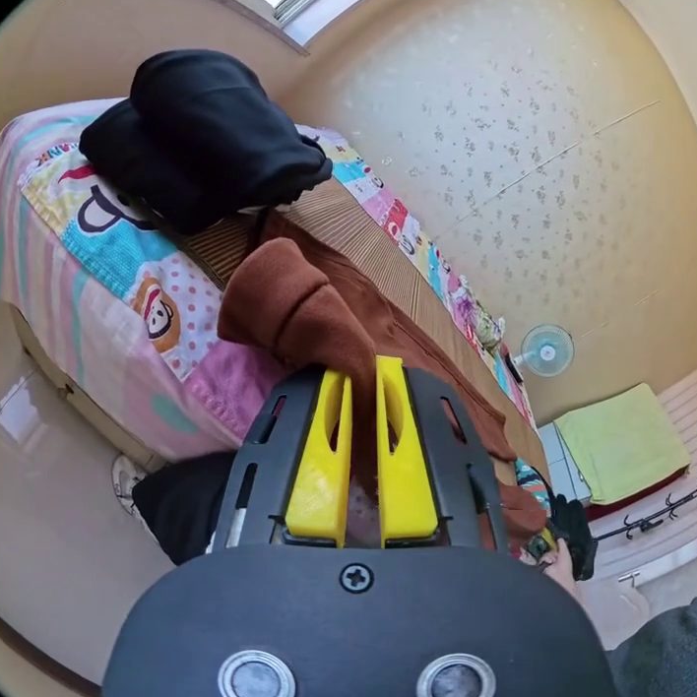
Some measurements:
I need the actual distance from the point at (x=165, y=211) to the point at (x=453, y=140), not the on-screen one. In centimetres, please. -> 183.7 cm
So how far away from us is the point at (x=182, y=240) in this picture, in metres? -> 0.329 m
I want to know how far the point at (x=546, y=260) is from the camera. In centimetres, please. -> 164.8 cm
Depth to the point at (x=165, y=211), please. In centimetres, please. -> 27.4 cm
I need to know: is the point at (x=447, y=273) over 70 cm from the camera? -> yes
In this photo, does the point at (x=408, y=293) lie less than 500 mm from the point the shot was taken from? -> no
